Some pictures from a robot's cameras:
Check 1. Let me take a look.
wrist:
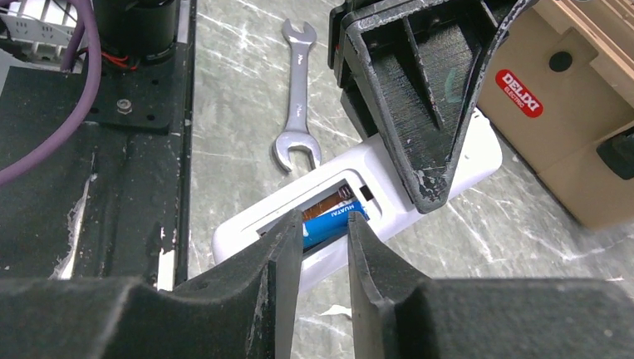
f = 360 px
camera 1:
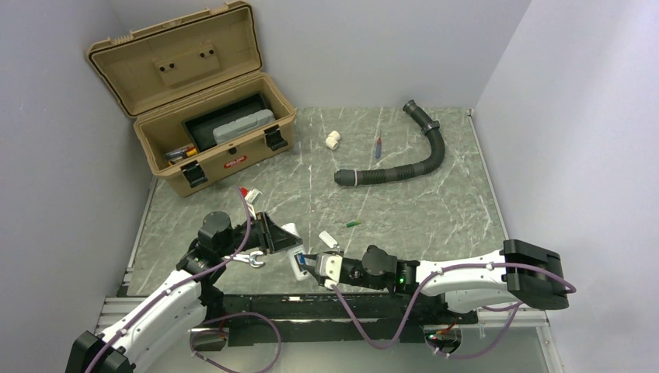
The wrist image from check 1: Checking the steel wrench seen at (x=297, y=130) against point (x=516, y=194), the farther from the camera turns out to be point (x=516, y=194).
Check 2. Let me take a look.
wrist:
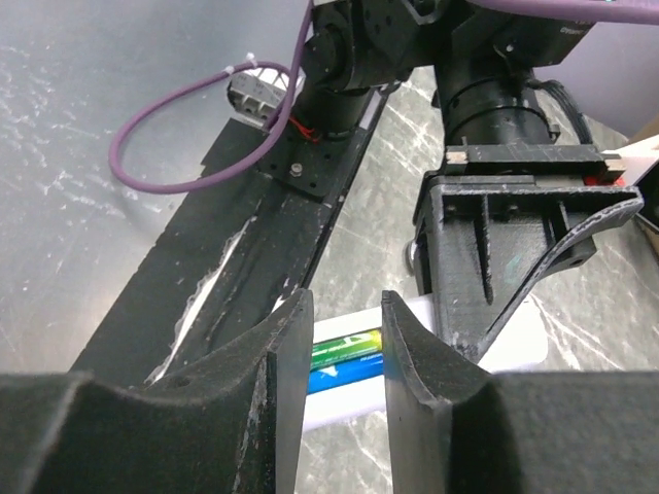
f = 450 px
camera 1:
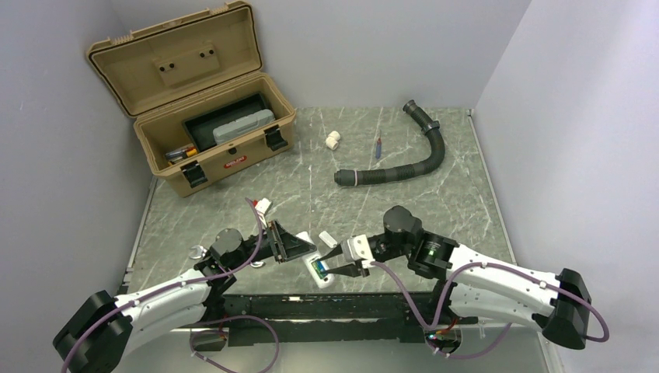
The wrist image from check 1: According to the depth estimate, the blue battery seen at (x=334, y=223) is 6.0 inches from the camera.
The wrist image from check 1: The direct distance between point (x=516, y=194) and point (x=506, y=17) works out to 14.7 inches.
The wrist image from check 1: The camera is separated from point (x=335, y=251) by 6.0 inches.
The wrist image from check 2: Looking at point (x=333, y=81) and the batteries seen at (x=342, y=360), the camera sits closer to the batteries seen at (x=342, y=360).
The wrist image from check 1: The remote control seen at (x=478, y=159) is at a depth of 6.3 inches.
